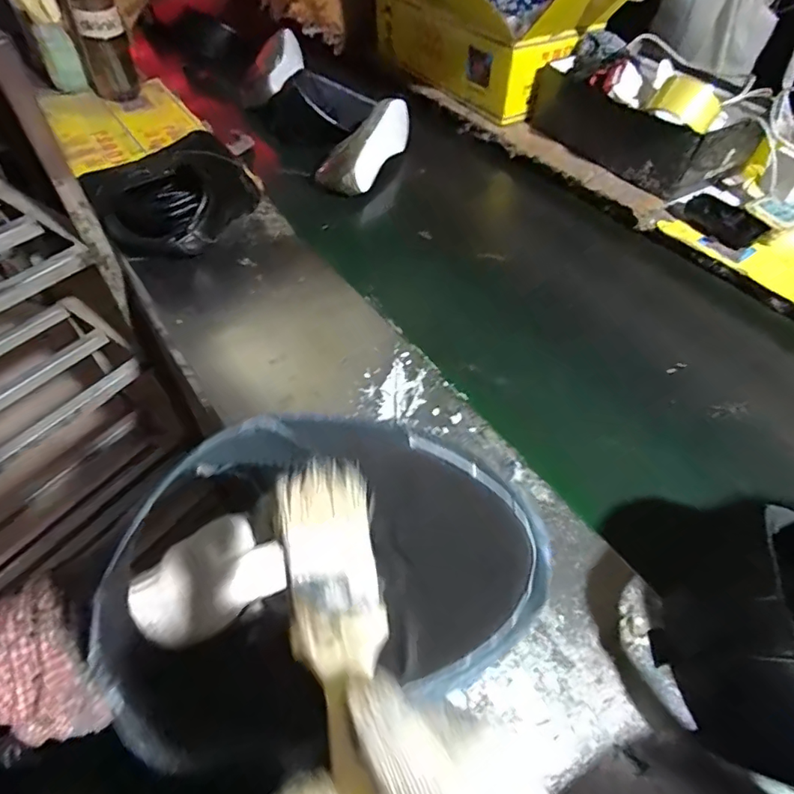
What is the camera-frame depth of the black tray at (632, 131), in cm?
84.2
